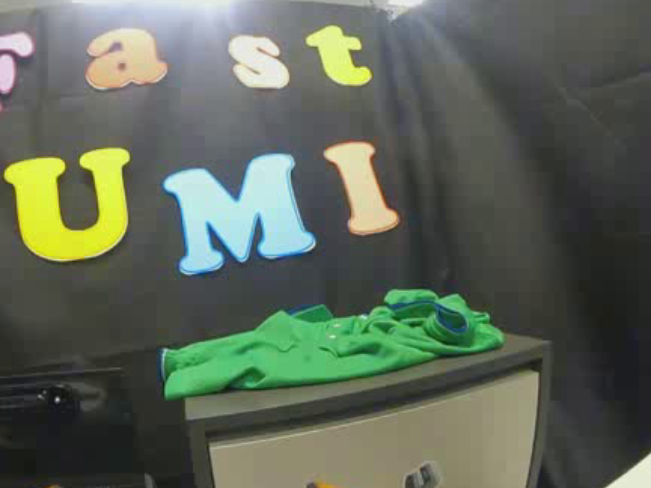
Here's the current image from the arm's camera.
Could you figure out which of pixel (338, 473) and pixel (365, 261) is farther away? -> Pixel (365, 261)
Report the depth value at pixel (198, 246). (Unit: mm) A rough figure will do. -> About 1187 mm
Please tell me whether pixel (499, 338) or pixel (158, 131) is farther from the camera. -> Pixel (158, 131)
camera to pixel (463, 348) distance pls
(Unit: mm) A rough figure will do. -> About 440 mm
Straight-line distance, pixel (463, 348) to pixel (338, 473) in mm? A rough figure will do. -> About 172 mm
